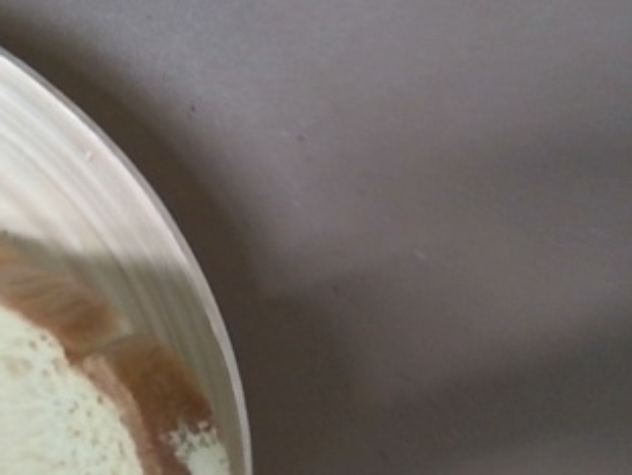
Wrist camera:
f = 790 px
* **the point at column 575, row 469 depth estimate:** 0.256 metres
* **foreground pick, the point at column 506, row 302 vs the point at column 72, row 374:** the point at column 72, row 374
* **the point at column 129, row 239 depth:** 0.220 metres
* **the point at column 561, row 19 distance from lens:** 0.237 metres
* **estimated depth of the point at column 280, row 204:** 0.253 metres
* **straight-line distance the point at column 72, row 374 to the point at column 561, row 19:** 0.168 metres
